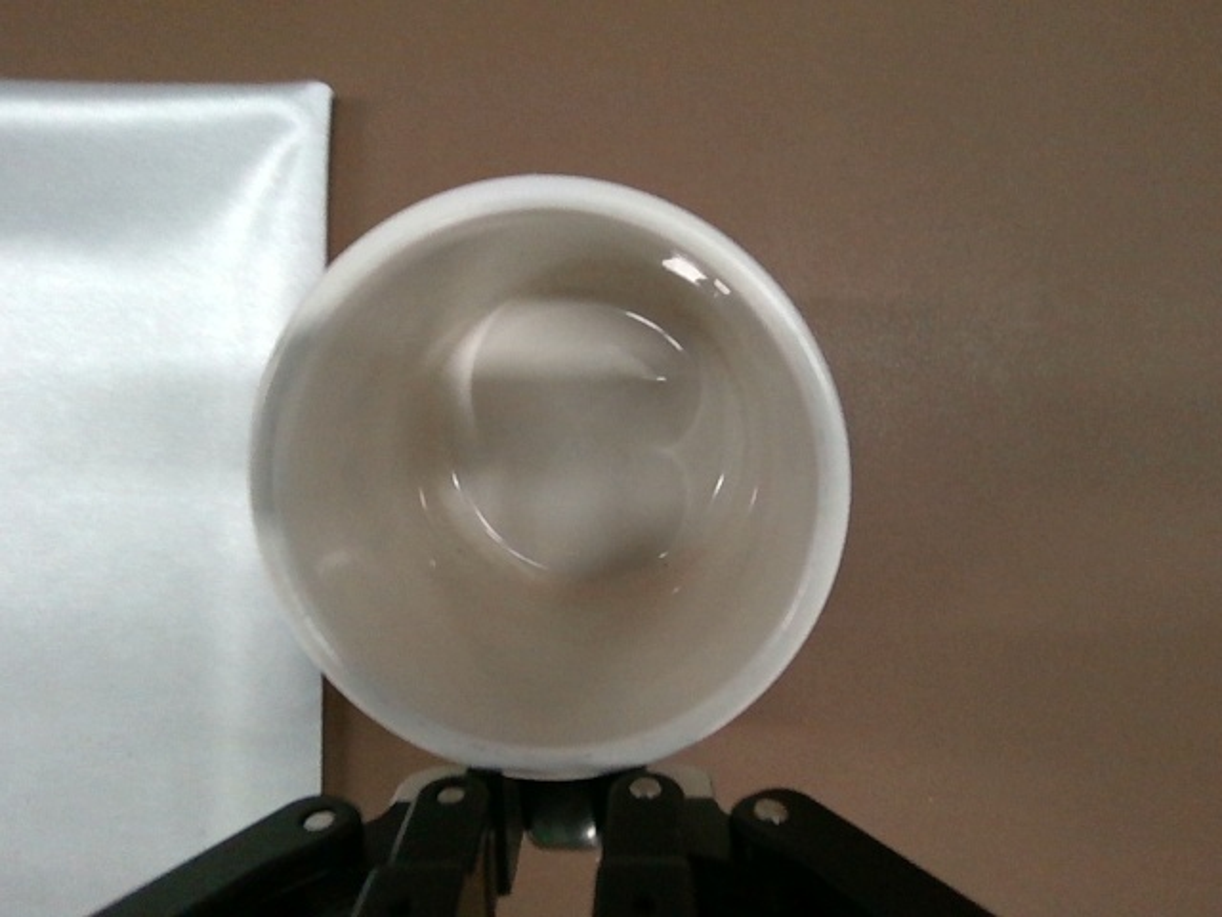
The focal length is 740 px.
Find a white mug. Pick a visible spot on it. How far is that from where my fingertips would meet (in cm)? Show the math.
Where the fingertips would meet: pixel (566, 730), depth ≈ 16.4 cm
White mug: pixel (548, 467), depth ≈ 19.3 cm
Ahead = object depth - fingertip depth = 19.3 - 16.4 = 2.9 cm
Right of the fingertips ≈ -0.7 cm
Down from the fingertips ≈ -5.8 cm
Total distance = sqrt(ahead^2 + right^2 + down^2) = sqrt(2.9^2 + (-0.7)^2 + (-5.8)^2) = 6.5 cm
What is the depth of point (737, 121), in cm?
19.5
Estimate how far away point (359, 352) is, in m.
0.140
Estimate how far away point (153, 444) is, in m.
0.211
